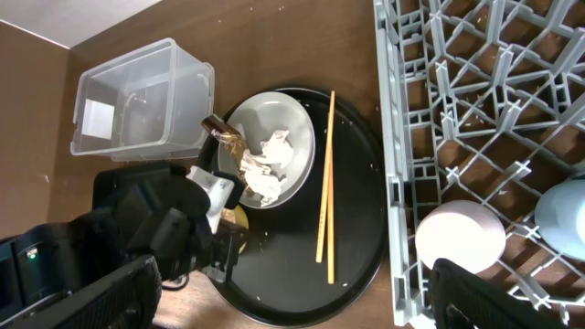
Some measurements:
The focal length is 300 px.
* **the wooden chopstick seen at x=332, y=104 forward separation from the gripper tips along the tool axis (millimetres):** 342
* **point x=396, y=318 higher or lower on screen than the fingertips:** lower
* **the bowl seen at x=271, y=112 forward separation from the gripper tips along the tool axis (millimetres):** 411
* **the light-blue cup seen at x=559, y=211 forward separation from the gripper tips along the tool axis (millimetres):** 135
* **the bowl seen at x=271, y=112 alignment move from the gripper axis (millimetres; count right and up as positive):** -34, -57
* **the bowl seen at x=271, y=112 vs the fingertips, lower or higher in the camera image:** higher
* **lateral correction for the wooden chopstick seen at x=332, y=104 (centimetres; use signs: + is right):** +5.7
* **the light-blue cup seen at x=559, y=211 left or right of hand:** right
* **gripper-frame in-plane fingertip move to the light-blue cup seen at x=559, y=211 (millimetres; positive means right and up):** +223, -66
